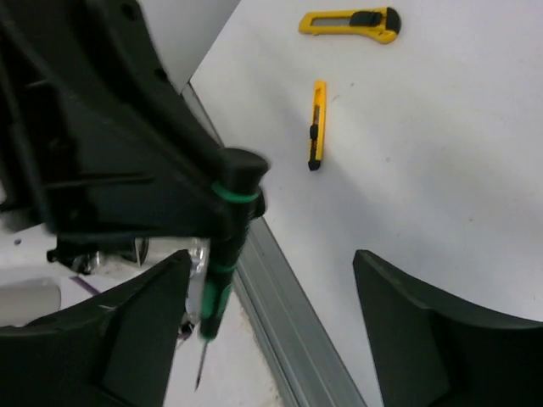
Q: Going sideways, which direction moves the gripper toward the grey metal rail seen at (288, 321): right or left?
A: Right
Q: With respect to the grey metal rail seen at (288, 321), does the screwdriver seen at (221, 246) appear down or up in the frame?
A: Up
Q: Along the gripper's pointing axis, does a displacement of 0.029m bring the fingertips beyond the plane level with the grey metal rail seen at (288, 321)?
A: Nope
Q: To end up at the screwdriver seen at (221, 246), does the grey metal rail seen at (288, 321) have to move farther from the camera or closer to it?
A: Closer
